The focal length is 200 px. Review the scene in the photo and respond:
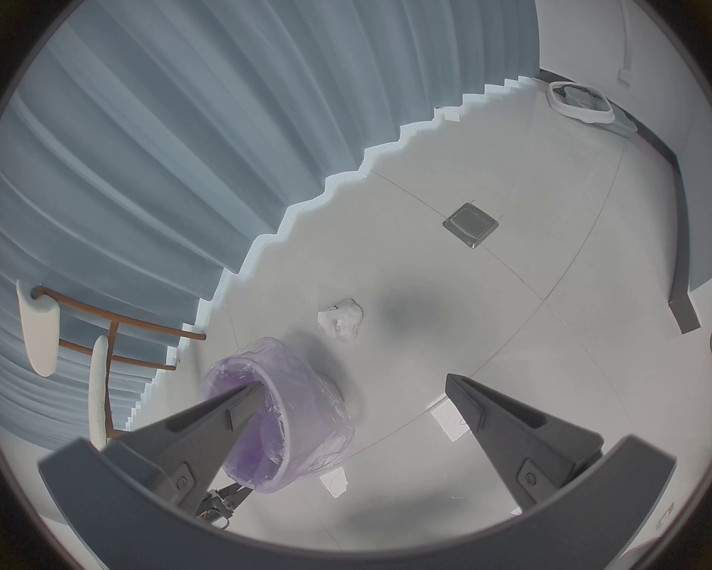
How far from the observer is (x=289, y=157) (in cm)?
54.5

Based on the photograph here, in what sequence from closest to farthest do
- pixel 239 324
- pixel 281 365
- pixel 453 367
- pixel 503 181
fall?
pixel 281 365 < pixel 453 367 < pixel 503 181 < pixel 239 324

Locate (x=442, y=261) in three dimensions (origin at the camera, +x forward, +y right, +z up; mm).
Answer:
(484, 222, 61)

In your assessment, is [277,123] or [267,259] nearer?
[277,123]

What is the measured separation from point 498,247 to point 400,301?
295 millimetres

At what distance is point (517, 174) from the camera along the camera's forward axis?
48.0cm

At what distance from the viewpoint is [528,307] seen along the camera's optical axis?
364 mm

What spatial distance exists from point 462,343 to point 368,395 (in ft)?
0.80

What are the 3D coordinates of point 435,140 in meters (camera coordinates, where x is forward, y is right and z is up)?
(0.631, 0.307, 0.558)

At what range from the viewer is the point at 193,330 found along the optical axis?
29.77 inches

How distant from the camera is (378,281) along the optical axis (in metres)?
0.53

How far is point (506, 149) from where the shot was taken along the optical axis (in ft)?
1.70

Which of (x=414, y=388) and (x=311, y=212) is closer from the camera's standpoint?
(x=414, y=388)

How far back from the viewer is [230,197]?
54.4 cm

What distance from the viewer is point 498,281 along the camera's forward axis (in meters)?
0.41

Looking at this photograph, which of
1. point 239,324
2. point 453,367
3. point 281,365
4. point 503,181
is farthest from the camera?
point 239,324

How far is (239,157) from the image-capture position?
50.5 centimetres

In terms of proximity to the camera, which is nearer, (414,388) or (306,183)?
(414,388)

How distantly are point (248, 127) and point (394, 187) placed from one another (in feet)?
1.60

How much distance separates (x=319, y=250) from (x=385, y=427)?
537mm

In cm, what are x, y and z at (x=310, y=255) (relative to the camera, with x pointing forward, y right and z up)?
(64.7, -15.1, 10.0)

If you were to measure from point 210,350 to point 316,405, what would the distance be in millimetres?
650

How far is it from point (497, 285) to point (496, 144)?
1.838 feet
